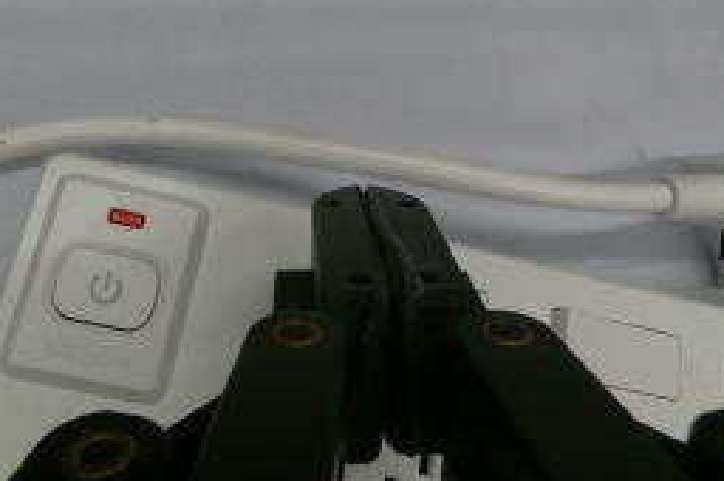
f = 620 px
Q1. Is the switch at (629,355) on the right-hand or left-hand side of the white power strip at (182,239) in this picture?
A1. right

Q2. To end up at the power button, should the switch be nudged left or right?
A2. left

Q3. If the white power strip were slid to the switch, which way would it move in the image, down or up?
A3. down

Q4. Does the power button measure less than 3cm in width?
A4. yes

